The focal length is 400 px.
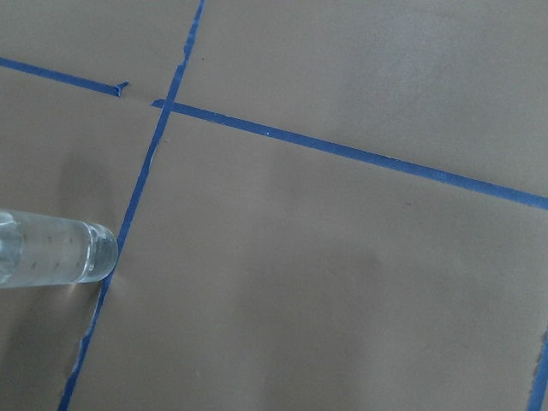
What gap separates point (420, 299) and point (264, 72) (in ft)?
0.872

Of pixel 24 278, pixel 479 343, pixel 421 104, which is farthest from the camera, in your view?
pixel 421 104

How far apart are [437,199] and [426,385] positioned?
163 mm

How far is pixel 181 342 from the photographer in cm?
38.5

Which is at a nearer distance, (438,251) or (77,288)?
(438,251)

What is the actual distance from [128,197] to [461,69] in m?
0.350

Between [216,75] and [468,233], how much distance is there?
290mm

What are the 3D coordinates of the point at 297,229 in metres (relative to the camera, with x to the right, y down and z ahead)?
(0.022, 0.025, 0.379)

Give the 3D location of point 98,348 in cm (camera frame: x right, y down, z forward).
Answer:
(-17.8, 14.6, 39.9)

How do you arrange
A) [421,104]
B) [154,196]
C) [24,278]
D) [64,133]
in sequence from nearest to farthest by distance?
[24,278] < [421,104] < [154,196] < [64,133]

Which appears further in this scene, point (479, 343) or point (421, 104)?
point (421, 104)

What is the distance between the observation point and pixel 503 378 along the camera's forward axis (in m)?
0.333

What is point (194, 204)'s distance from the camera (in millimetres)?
400

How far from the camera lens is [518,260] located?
0.342m

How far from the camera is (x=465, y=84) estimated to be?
14.50 inches

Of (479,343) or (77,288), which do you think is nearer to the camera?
(479,343)

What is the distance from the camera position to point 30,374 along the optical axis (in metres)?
0.407

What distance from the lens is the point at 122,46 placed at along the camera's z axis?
1.438 feet

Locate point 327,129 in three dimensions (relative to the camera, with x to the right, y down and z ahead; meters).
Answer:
(0.051, -0.073, 0.386)

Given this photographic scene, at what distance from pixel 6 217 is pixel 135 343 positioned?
0.175m

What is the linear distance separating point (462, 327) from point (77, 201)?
1.307ft

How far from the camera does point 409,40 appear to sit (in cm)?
38.2

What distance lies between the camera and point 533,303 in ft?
1.103
